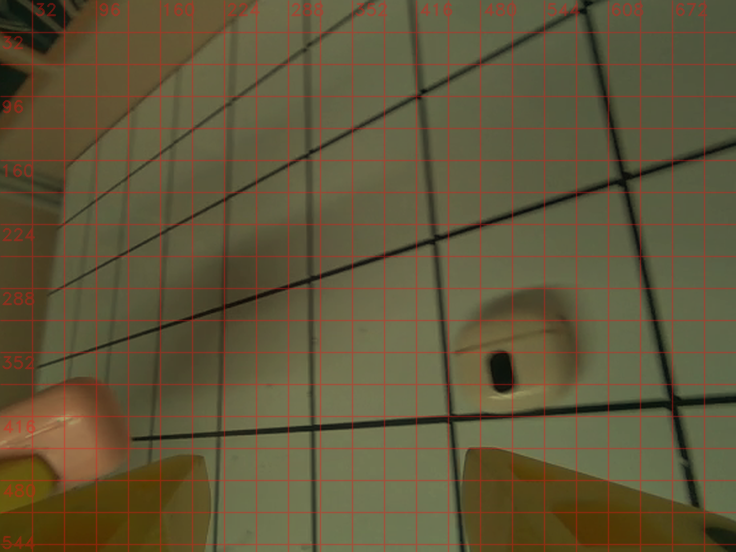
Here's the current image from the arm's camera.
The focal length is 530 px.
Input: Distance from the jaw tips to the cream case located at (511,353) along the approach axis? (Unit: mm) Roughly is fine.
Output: 127 millimetres.
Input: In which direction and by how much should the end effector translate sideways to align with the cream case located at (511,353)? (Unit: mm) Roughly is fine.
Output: Right: 82 millimetres.
